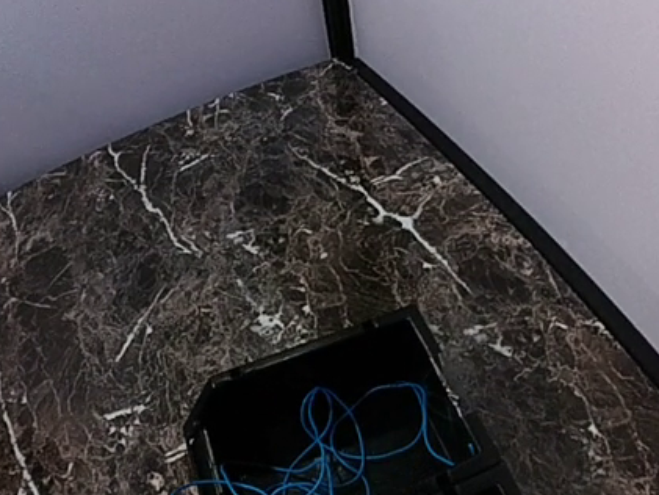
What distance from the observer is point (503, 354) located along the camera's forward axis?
395mm

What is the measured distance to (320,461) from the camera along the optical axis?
0.351 metres

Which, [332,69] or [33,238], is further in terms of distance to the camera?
[332,69]

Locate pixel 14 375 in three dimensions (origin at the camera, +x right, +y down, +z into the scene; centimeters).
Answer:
(-30.5, 11.7, 44.8)

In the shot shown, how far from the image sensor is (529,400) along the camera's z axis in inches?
14.37

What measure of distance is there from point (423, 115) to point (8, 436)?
583 millimetres

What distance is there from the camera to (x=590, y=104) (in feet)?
1.212

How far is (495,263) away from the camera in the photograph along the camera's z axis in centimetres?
45.6

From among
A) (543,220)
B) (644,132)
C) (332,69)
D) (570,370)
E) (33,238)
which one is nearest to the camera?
(644,132)

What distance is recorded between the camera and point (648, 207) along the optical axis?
349 mm

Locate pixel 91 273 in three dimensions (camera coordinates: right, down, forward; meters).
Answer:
(-0.250, 0.024, 0.526)

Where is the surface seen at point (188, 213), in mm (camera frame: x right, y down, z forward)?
(-151, -37, 562)

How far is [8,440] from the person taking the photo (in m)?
0.400

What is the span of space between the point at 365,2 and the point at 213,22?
21.3 centimetres

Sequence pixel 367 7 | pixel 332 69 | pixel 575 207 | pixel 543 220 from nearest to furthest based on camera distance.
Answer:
pixel 575 207 → pixel 543 220 → pixel 367 7 → pixel 332 69

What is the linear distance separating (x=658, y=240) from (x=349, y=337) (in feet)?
0.793

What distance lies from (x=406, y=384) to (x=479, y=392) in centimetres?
5.7

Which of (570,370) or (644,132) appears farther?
(570,370)

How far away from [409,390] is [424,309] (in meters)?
0.079

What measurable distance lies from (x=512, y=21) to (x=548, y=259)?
222 millimetres

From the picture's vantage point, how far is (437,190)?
1.742 feet

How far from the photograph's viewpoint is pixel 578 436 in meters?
0.338

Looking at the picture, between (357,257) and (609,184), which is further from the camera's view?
(357,257)
